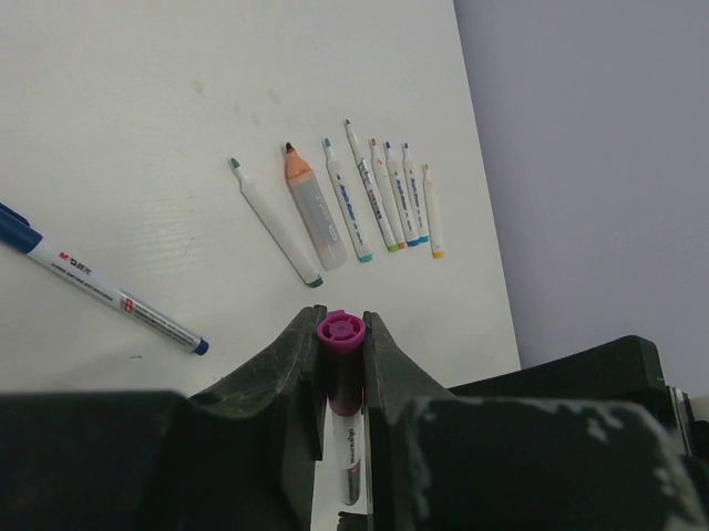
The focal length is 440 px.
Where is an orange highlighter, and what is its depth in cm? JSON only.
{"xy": [301, 179], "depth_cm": 32.3}
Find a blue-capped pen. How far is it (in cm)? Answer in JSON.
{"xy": [18, 235], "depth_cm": 18.0}
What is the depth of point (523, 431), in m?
0.033
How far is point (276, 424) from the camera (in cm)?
6.1
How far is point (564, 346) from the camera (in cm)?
71.7
